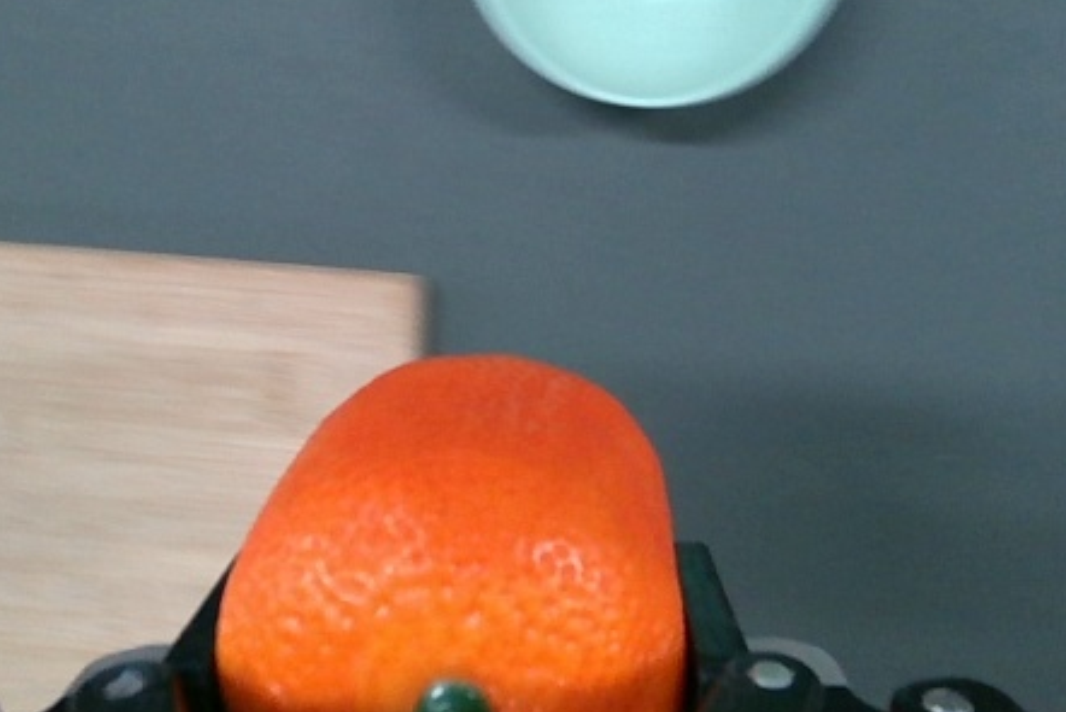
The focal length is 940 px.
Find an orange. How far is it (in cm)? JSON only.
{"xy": [449, 626], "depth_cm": 10.7}
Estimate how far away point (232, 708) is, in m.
0.117
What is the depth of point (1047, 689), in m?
0.417
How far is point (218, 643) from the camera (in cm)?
12.0
